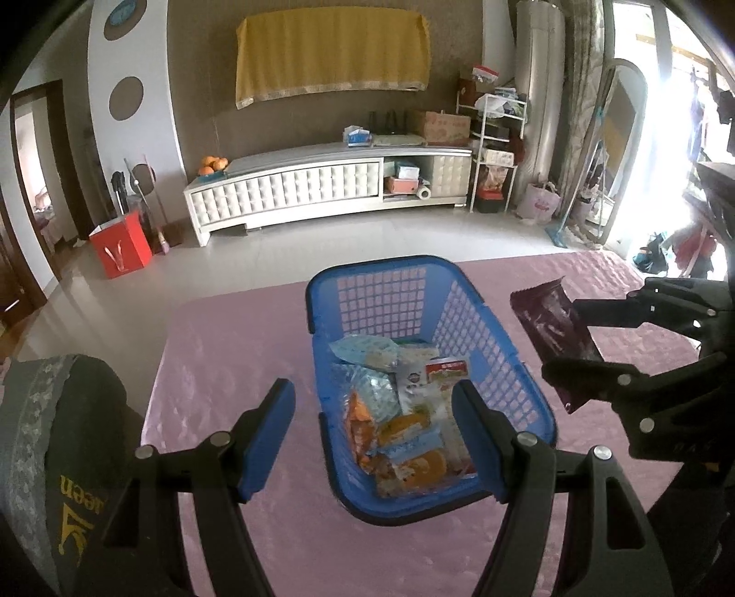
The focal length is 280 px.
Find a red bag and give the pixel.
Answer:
(121,244)

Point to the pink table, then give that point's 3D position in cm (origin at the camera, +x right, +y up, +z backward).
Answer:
(230, 358), at (-21.0, -7.7, -37.8)

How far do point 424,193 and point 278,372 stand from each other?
155.3 cm

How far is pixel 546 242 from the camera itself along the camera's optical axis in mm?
1484

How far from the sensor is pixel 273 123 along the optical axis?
1372mm

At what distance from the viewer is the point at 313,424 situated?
313 millimetres

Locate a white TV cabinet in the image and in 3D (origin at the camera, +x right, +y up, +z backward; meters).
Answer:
(322,184), at (-0.268, 0.672, -1.427)

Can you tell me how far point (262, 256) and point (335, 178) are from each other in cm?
57.7

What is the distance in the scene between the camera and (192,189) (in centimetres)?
121.1

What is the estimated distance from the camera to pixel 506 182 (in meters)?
1.597

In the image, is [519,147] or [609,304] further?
[519,147]

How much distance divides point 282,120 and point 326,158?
0.456m

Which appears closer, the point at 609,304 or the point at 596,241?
the point at 609,304

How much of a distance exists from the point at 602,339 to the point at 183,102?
7.103 feet

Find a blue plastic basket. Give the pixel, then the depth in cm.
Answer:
[478,322], 28.3 cm

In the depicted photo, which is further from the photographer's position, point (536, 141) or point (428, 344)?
point (536, 141)

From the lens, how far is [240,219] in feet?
4.684

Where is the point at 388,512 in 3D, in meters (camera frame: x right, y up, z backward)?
(0.011, -0.126, -0.139)

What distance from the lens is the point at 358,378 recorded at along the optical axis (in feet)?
0.972

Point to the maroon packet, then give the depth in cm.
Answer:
[551,322], 13.9 cm

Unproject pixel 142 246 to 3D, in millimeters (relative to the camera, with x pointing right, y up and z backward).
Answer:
(-1420, 374, -1292)

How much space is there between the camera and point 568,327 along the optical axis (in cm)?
13.7
